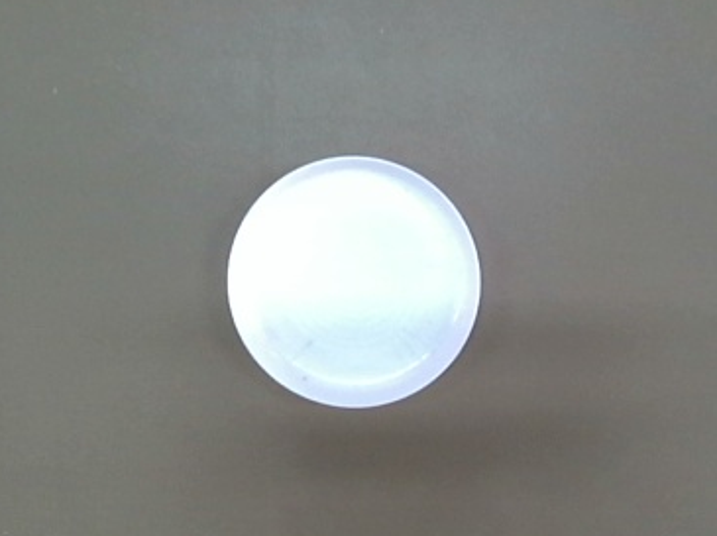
The range from the camera to the surface at 537,515 is 585 mm.
The surface at 295,315 has a depth from the camera of 575 mm.
From the viewpoint of this photo, the surface at 460,436 is 583 mm away.
